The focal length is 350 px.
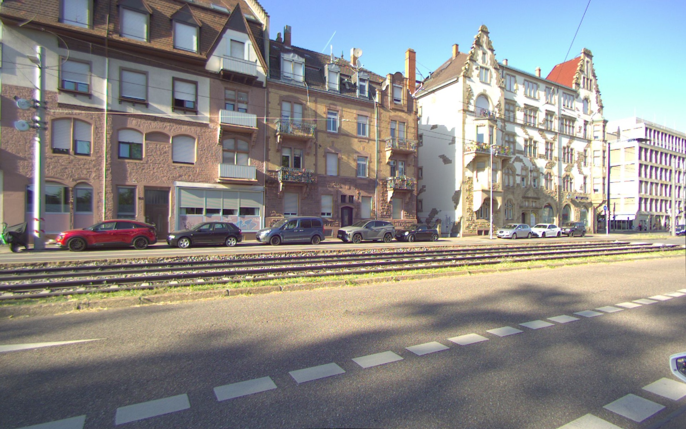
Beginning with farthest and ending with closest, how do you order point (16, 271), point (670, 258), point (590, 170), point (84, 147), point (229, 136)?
1. point (590, 170)
2. point (229, 136)
3. point (84, 147)
4. point (670, 258)
5. point (16, 271)

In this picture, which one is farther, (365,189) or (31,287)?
(365,189)

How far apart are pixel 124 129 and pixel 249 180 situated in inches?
319

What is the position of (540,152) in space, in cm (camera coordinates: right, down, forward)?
(2436, -774, 4389)

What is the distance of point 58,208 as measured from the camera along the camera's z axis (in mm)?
20509

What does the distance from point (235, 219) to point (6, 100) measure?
13.8 meters

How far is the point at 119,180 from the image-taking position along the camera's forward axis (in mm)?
21812

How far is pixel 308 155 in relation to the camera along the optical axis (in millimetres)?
28024

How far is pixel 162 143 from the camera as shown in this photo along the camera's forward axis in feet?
75.3

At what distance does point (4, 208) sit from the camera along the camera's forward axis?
1914 cm

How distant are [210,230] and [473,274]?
610 inches

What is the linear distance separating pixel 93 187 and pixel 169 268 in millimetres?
14712

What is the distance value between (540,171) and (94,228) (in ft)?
149

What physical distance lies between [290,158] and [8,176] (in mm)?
16429

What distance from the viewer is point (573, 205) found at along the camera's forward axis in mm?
47608

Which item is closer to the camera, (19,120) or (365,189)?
(19,120)

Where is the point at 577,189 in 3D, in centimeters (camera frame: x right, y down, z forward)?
(3173, -365, 4811)

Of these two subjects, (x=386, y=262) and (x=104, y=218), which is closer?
(x=386, y=262)

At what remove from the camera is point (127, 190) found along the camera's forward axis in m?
26.8

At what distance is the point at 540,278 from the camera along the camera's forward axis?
28.2 feet

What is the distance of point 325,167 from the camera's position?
2910 cm

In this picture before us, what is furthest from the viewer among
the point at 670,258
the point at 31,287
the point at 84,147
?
the point at 84,147

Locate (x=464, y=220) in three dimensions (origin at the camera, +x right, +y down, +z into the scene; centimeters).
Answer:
(1242, 33, 3668)
